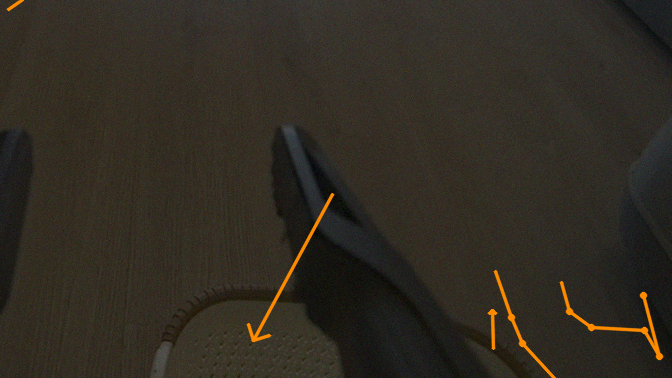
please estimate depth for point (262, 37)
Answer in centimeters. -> about 101.0 centimeters
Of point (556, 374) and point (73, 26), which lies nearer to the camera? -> point (556, 374)
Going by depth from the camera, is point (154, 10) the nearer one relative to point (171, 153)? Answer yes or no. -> no
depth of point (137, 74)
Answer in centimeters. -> about 85.5 centimeters
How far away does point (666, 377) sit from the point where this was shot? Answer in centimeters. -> about 80.0 centimeters
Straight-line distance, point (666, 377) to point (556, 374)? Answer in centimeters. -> about 13.2 centimeters
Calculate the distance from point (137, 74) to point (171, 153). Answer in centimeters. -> about 16.3 centimeters
